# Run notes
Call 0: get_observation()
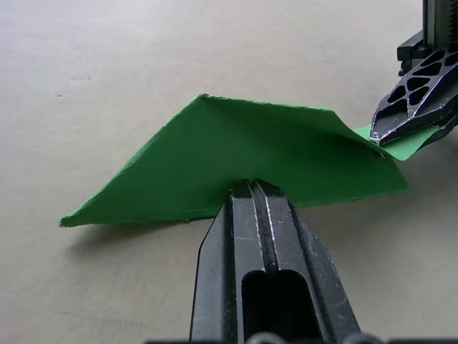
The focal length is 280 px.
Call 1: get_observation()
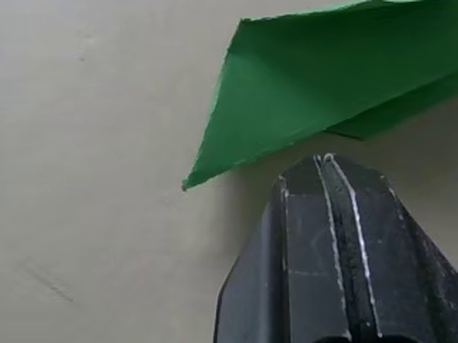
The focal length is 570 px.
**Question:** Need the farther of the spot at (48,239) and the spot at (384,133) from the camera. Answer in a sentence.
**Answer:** In this photo, of the spot at (48,239) and the spot at (384,133), the more distant one is the spot at (384,133).

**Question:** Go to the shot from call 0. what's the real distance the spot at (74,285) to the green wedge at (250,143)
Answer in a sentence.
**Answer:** The real-world distance between the spot at (74,285) and the green wedge at (250,143) is approximately 0.068 meters.

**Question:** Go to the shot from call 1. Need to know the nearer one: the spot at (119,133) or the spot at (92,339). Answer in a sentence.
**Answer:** Weighing the spot at (119,133) against the spot at (92,339) for camera distance, the nearer is the spot at (92,339).

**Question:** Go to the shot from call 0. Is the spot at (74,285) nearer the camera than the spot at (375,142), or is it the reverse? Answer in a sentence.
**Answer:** Checking the spot at (74,285) against the spot at (375,142), the one with less depth is the spot at (74,285).

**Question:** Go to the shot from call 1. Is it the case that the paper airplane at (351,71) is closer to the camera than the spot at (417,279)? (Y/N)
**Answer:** N

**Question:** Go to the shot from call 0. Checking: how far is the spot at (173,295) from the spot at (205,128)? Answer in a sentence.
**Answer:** Going straight from the spot at (173,295) to the spot at (205,128) covers 0.052 meters.

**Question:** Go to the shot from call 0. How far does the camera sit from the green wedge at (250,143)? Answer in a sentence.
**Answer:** The image puts the green wedge at (250,143) at a depth of 0.094 meters.

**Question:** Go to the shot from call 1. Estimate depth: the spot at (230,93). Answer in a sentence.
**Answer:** The spot at (230,93) is at a depth of 0.143 meters.

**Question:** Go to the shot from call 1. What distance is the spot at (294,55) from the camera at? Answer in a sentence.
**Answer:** The spot at (294,55) appears at a camera distance of 0.154 meters.

